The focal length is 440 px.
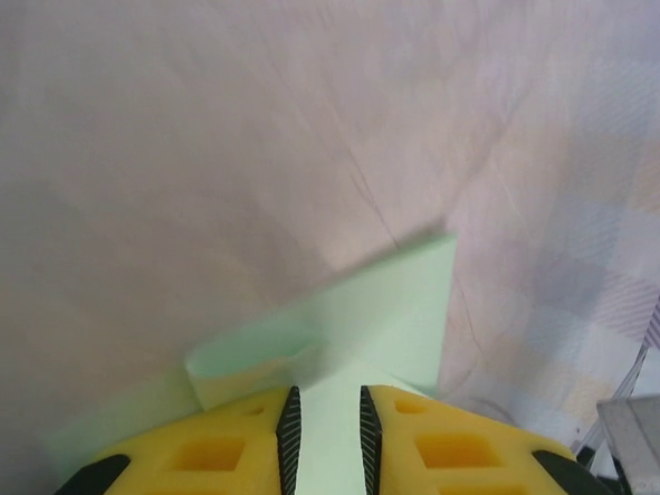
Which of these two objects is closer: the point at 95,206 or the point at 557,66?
the point at 95,206

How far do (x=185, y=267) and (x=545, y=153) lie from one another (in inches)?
5.11

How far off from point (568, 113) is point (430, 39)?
0.089 m

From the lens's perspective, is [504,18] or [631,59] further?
[631,59]

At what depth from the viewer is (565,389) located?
294mm

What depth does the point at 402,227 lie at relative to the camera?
0.338ft

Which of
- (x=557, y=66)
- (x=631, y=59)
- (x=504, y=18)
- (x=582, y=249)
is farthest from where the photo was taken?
(x=582, y=249)

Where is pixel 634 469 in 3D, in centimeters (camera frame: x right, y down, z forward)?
(8.8, 6.4, 12.7)

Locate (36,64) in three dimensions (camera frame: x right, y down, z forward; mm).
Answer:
(-32, -20, 46)

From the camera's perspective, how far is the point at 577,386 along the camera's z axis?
322mm

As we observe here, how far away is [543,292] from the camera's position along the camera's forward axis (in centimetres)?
19.4

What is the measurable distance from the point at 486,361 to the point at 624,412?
4.6cm

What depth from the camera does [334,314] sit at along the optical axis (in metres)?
0.096

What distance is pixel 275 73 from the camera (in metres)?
0.067

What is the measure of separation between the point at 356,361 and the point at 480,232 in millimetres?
57

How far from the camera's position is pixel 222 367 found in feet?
0.257

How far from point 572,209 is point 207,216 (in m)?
0.172

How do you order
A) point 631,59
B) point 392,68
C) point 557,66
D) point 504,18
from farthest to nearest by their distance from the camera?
point 631,59 > point 557,66 > point 504,18 > point 392,68

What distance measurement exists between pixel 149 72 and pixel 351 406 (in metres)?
0.090

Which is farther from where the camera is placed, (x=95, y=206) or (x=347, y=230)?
(x=347, y=230)

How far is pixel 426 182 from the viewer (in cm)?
10.4

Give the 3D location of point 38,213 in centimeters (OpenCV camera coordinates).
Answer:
(-3.4, -0.4, 5.1)

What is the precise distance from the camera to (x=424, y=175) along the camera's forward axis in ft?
0.338
